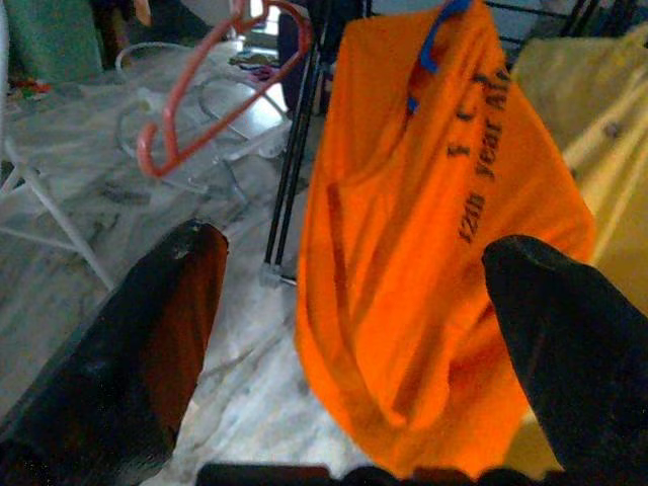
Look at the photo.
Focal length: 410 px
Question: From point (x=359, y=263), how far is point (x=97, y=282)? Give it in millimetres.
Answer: Taking depth into account, point (x=359, y=263) and point (x=97, y=282) are 856 millimetres apart.

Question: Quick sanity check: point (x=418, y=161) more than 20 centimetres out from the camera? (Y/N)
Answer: Y

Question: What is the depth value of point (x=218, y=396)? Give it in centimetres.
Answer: The camera is separated from point (x=218, y=396) by 83.4 centimetres.

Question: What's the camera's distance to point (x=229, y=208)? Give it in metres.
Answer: Point (x=229, y=208) appears at a camera distance of 1.292 metres.

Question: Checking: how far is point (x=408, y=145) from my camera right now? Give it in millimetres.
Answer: The depth of point (x=408, y=145) is 366 millimetres.

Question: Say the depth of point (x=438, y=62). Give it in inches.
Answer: Seen from the camera, point (x=438, y=62) lies at a depth of 13.6 inches.

